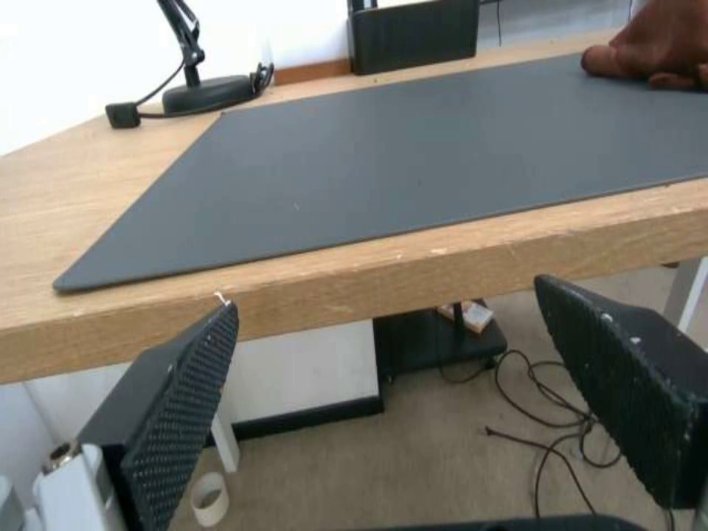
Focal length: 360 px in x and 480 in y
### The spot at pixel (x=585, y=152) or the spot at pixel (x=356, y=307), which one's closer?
That would be the spot at pixel (x=356, y=307).

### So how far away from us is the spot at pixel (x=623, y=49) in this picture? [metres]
Depth: 0.342 m.

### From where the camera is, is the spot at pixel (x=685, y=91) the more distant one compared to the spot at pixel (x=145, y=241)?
yes

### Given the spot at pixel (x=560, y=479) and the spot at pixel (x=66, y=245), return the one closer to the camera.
That would be the spot at pixel (x=66, y=245).

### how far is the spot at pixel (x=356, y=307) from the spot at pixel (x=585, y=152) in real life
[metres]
Roughly 0.175 m.

